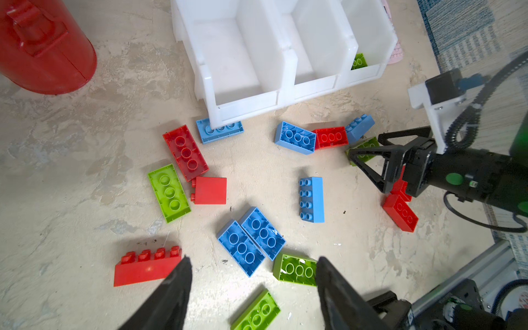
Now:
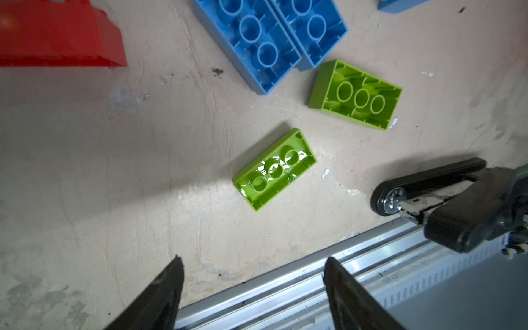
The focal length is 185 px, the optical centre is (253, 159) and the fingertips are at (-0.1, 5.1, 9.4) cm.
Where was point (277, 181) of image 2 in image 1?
[258, 327]
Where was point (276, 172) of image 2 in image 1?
[257, 320]
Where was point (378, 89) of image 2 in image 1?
[307, 264]
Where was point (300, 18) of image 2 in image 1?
[263, 239]
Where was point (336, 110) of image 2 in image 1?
[286, 279]
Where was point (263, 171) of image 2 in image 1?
[249, 320]
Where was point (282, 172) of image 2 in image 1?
[260, 320]
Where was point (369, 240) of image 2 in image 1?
out of view
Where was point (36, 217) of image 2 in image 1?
out of view
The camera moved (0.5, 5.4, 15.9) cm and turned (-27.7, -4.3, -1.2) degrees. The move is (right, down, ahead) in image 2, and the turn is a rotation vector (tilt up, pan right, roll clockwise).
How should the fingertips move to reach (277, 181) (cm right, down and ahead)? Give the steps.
In image 1: (258, 327)
Lens distortion: small, but non-square pixels can throw off triangulation
Depth ~ 15.5 cm
Right of the camera = (x - centre x) * depth / focal length = (277 - 253) * 15.5 / 185 = 2.0 cm
Down from the camera = (y - centre y) * depth / focal length = (181 - 159) * 15.5 / 185 = 1.8 cm
Offset = (right, down, depth) - fingertips = (2.0, 1.8, 15.5) - (-0.1, 5.1, 9.4) = (2.1, -3.3, 6.1) cm
Is that point where the fingertips would close? no
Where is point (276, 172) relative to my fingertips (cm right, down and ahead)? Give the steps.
In image 1: (257, 320)
Lens distortion: small, but non-square pixels can throw off triangulation
Depth ~ 15.1 cm
Right of the camera = (x - centre x) * depth / focal length = (276 - 253) * 15.1 / 185 = 1.9 cm
Down from the camera = (y - centre y) * depth / focal length = (172 - 159) * 15.1 / 185 = 1.1 cm
Offset = (right, down, depth) - fingertips = (1.9, 1.1, 15.1) - (-0.1, 5.1, 9.4) = (2.0, -4.0, 5.7) cm
Is that point where the fingertips would close? no
